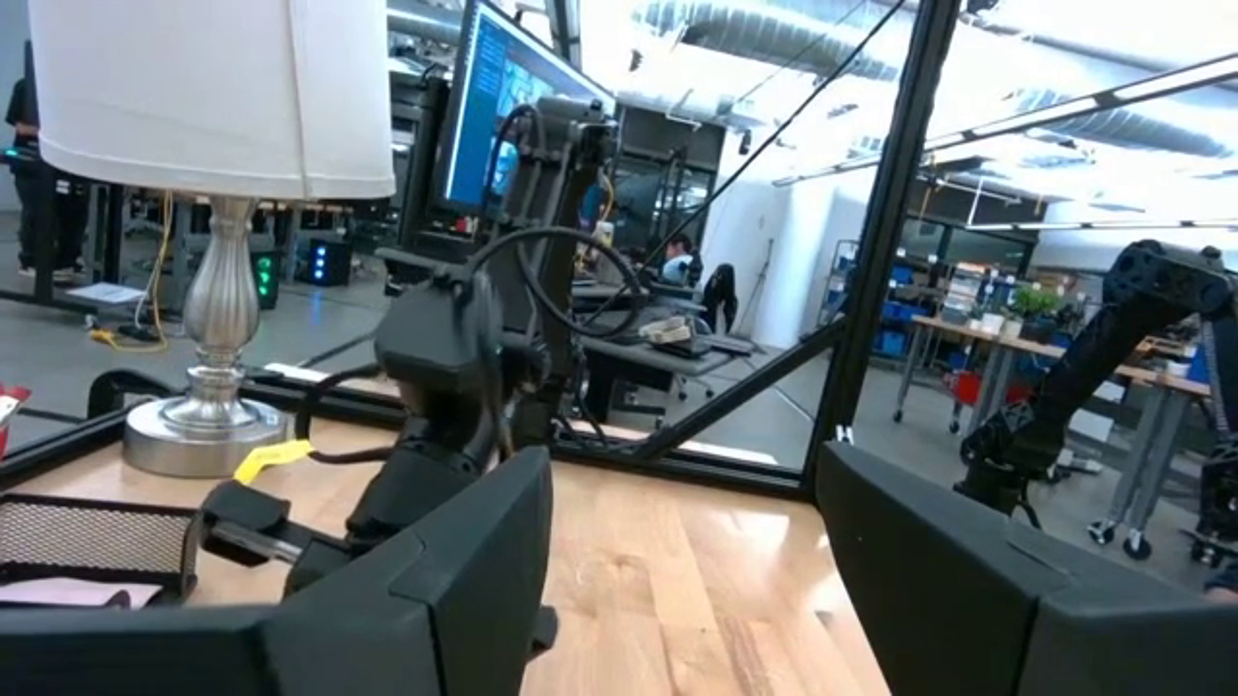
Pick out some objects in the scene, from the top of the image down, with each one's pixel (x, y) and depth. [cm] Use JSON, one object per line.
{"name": "table lamp", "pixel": [233, 103], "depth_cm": 43.1}
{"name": "green potted plant", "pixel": [1035, 308], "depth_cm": 400.5}
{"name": "green potted plant", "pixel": [1012, 325], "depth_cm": 391.6}
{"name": "wooden workbench", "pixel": [1151, 451], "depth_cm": 316.5}
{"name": "black mesh tray", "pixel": [41, 536], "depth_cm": 36.3}
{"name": "wooden workbench", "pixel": [656, 586], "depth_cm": 50.8}

